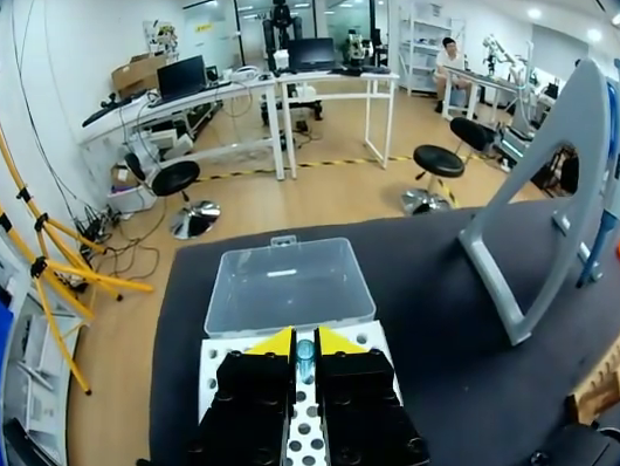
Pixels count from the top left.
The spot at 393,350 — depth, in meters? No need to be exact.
Roughly 0.21 meters from the viewpoint.

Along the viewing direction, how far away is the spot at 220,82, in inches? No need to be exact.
About 53 inches.

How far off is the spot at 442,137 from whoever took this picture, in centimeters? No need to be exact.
The camera is 231 centimeters from the spot at 442,137.

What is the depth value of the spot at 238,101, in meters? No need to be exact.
The depth is 3.60 meters.

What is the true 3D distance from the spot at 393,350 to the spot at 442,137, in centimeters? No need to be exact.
The distance is about 277 centimeters.

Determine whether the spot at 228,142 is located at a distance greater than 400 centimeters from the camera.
No.

